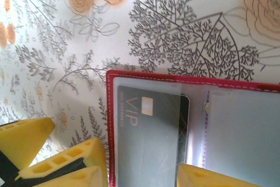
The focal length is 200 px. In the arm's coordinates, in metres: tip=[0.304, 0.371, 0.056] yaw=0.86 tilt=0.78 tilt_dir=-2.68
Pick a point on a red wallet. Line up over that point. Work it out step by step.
Red wallet: at (110, 129)
Spot straight below the gripper: (181, 148)
Offset right in the image ≈ -0.065 m
Offset up in the image ≈ 0.000 m
Image right, in the arm's axes = (cos(yaw), sin(yaw)) = (cos(0.86), sin(0.86)) = (0.652, 0.758)
Image up, in the arm's axes = (-sin(yaw), cos(yaw)) = (-0.758, 0.652)
Move = offset right * image right + offset up * image up = -0.065 * (0.652, 0.758) + 0.000 * (-0.758, 0.652) = (-0.042, -0.049) m
New position = tip + move = (0.304, 0.371) + (-0.042, -0.049) = (0.262, 0.322) m
Distance to move = sqrt((-0.042)^2 + (-0.049)^2) = 0.065 m
Lined up before moving (within 0.02 m)? 0.065 >= 0.02, so no
